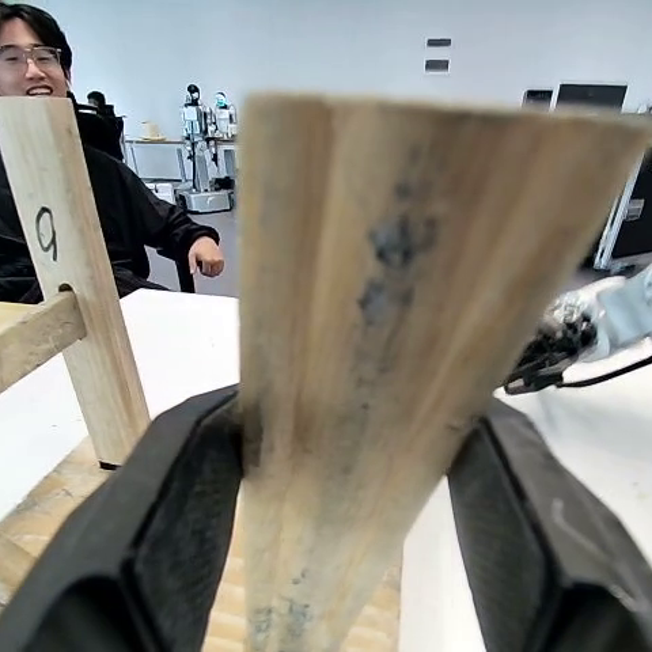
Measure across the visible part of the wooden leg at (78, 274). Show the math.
True size ≈ 4.0 cm
Endpoints: (41, 284), (110, 267)
Apparent size = sqrt((110 - 41)^2 + (284 - 267)^2) = 71 px
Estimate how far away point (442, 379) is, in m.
0.066
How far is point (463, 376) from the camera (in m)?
0.066
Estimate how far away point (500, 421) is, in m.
0.071
